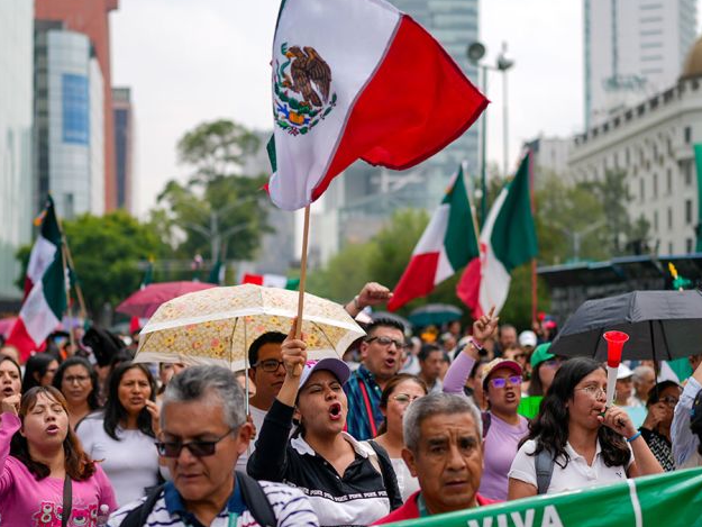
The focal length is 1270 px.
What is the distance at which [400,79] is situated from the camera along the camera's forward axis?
5.26m

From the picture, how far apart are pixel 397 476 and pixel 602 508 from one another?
1.87m

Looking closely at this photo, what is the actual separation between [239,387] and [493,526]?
0.87m

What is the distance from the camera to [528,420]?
24.9ft

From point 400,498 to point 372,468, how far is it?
28 cm

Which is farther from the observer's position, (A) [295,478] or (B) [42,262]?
(B) [42,262]

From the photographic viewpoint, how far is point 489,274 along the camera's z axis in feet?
48.9

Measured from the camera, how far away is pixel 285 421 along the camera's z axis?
4.52m

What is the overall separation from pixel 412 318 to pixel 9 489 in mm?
31761

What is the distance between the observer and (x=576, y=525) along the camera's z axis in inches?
153

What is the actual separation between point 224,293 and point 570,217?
6996 centimetres

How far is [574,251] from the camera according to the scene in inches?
2862

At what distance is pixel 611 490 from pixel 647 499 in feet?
0.41

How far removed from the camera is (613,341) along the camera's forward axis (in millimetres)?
6106

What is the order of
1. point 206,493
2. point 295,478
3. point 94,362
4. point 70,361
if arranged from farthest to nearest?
1. point 94,362
2. point 70,361
3. point 295,478
4. point 206,493

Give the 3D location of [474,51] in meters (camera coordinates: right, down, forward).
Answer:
(2.81, -4.83, 29.08)

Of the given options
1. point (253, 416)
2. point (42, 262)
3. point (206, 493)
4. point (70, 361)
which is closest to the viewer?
point (206, 493)

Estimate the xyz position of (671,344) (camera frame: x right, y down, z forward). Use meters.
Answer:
(2.01, 0.51, 7.95)

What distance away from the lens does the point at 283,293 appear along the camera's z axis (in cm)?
708

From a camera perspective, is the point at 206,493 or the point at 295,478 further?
the point at 295,478

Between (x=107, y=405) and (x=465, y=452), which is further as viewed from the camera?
(x=107, y=405)

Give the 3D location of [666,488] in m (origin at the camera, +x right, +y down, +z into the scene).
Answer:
(1.01, 0.72, 4.04)

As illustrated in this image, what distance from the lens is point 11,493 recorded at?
535 centimetres
